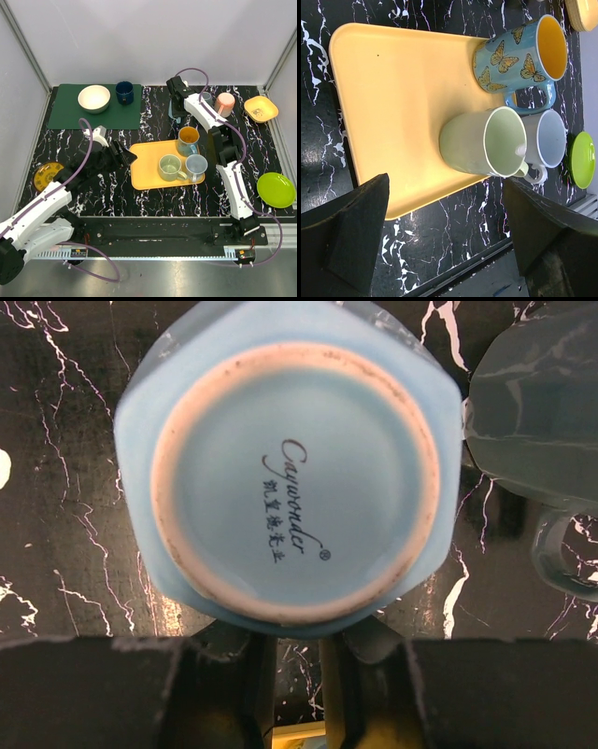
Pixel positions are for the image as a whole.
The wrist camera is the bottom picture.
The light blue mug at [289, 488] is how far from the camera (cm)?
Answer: 6.8cm
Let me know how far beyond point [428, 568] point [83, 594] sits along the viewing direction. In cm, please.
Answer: 10.7cm
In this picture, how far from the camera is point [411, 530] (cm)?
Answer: 7.3cm
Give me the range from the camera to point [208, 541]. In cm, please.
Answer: 7.0cm
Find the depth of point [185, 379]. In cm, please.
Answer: 6.2cm
